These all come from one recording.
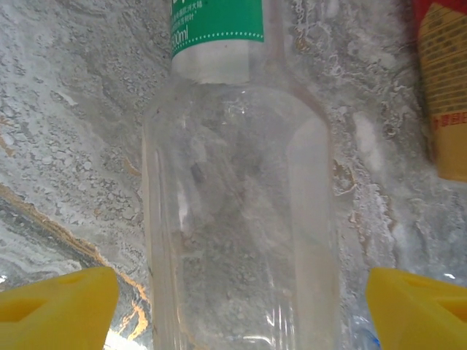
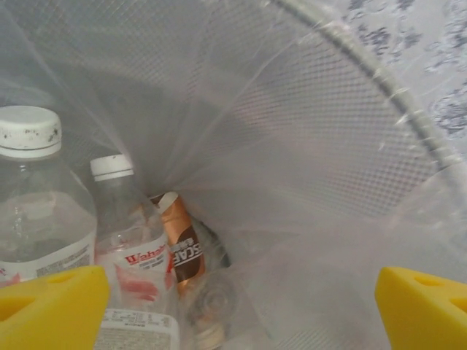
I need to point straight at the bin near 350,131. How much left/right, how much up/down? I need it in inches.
right by 2.5 in, then up by 0.9 in
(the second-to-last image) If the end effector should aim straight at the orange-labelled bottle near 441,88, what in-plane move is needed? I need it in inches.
right by 3.6 in, then up by 2.0 in
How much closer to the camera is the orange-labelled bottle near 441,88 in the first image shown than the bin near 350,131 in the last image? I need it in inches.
1.4 in
